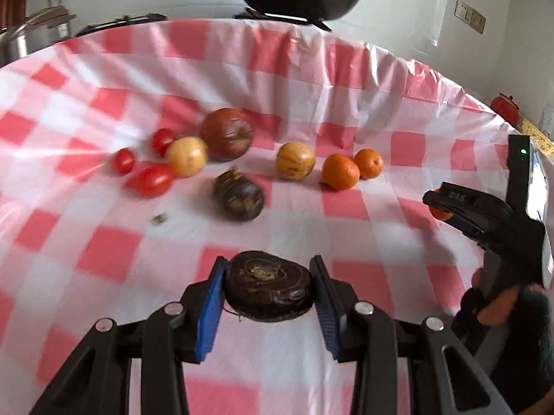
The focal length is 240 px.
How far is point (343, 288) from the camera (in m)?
0.09
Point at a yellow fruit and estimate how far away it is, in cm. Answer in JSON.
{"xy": [187, 155], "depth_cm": 24.0}
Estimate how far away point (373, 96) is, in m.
0.27
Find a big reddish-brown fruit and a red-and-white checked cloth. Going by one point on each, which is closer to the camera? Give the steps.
Big reddish-brown fruit: pixel (227, 133), depth ≈ 26.1 cm
Red-and-white checked cloth: pixel (74, 110), depth ≈ 22.1 cm
Compare the depths: 22.1 < 26.1
Closer: red-and-white checked cloth
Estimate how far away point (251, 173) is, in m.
0.29
